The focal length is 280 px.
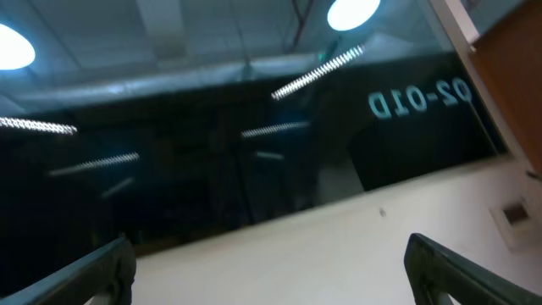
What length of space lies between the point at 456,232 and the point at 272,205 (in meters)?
0.528

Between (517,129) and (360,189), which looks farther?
(517,129)

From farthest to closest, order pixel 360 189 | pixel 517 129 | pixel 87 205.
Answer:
pixel 517 129 → pixel 360 189 → pixel 87 205

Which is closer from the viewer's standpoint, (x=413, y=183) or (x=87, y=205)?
(x=87, y=205)

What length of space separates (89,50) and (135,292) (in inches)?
26.34

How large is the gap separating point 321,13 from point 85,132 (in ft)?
2.795

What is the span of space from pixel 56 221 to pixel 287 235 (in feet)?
1.829

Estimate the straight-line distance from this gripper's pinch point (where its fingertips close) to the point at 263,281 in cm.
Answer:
61.5

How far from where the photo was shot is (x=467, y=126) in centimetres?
94.0

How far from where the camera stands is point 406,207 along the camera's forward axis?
30.39 inches

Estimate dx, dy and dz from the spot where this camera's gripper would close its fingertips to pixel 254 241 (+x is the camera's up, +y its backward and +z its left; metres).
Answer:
(-0.178, -0.579, 0.042)

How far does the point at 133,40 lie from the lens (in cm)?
81.7

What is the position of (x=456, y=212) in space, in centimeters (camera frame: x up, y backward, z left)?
(-16.8, -79.1, -53.4)

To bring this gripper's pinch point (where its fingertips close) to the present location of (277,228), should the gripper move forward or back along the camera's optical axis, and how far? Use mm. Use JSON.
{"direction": "forward", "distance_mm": 599}

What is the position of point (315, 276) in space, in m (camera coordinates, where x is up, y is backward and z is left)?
(-0.300, -0.673, -0.107)

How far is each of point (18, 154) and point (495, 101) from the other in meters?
1.513

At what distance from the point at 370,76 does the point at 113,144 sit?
829mm

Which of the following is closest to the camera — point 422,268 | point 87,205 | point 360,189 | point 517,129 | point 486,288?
point 486,288

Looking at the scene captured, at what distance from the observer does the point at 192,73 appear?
823 mm

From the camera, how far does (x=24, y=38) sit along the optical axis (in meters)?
0.752

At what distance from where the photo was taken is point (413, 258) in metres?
0.091

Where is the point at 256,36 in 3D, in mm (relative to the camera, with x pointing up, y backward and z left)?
(390, -903, 52)

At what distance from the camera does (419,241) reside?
0.286 ft

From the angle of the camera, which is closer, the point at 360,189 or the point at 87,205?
the point at 87,205

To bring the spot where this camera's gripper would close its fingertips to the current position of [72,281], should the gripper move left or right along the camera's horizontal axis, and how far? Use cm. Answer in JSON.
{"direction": "left", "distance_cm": 4.8}

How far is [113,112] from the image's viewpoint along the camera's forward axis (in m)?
0.749

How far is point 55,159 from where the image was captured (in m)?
0.689
